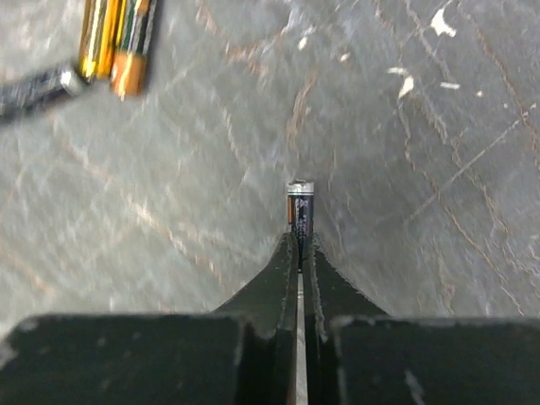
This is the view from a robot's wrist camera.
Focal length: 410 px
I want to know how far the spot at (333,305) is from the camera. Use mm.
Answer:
82 mm or so.
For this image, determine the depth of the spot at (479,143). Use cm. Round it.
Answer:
The camera is 16 cm from the spot at (479,143).
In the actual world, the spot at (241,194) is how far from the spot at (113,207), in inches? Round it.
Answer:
2 in or so.
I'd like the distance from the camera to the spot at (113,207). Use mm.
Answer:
About 157 mm.
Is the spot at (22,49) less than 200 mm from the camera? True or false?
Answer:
true
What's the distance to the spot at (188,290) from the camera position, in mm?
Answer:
Around 169 mm.
